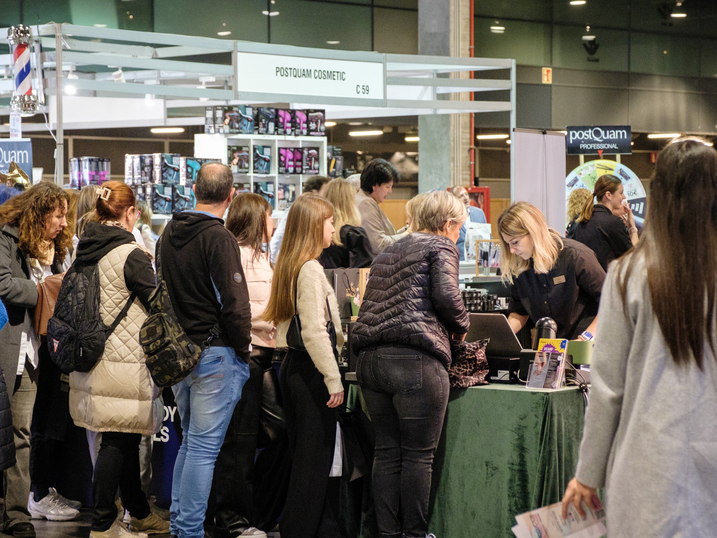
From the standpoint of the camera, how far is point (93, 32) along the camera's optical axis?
6.35m

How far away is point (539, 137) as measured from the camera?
374 inches

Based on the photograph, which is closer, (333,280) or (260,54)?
(333,280)

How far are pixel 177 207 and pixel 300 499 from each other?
396 cm

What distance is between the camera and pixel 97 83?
604cm

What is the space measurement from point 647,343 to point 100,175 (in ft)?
17.8

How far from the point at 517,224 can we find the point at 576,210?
286cm

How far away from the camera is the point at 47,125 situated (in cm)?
688

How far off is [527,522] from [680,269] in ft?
2.48

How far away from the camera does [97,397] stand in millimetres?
3700

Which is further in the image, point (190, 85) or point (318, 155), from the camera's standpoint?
point (190, 85)

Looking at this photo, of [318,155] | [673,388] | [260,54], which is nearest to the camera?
[673,388]

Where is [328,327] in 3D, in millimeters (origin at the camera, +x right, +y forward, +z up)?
(-128, 3898, -251)

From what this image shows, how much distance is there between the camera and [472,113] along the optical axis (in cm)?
1300

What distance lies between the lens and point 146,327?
3628 mm

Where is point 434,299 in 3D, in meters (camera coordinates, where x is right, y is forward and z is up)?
(0.29, 3.55, -0.12)

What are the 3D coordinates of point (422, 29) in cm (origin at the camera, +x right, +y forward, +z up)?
(86, 1247, 324)

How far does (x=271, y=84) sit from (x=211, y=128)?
0.83 m

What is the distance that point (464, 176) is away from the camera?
12585mm

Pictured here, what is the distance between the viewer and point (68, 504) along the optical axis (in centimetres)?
458

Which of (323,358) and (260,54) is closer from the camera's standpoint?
(323,358)

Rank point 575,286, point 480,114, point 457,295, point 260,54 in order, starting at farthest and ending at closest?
point 480,114, point 260,54, point 575,286, point 457,295

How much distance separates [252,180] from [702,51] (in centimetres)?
1378
